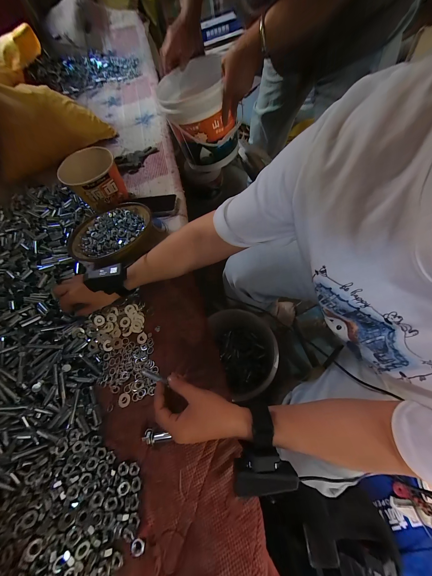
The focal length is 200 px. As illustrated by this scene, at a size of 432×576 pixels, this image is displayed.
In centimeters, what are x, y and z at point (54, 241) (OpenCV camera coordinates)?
(-40.3, -11.6, 50.9)

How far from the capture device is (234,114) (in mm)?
550

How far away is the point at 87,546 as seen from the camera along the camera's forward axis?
10.24 inches

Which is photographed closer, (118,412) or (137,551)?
(137,551)

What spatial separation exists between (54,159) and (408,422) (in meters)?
1.272

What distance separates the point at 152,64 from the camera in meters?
1.080

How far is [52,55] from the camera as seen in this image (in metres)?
1.071

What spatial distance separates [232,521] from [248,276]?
0.372 m

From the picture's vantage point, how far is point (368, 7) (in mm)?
380

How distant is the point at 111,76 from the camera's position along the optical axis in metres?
1.058

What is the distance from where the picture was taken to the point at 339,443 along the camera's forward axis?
247mm

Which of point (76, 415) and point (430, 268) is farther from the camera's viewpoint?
point (76, 415)

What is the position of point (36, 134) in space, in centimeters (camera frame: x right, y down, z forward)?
(-64.9, -55.7, 73.9)

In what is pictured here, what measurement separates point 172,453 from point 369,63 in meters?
0.868

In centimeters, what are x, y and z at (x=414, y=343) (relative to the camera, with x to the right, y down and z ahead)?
(19.5, 5.4, 20.0)

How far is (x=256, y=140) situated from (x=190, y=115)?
0.428 metres

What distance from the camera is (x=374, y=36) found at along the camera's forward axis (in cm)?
42.9

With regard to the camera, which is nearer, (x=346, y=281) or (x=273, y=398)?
(x=346, y=281)

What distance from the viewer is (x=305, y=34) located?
0.407 m

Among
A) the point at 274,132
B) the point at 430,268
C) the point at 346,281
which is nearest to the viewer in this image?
the point at 430,268

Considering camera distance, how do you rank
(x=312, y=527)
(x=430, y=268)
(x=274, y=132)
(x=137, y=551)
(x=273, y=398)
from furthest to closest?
1. (x=274, y=132)
2. (x=273, y=398)
3. (x=312, y=527)
4. (x=137, y=551)
5. (x=430, y=268)

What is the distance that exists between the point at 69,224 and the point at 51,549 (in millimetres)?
625

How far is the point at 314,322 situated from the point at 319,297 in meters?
0.635
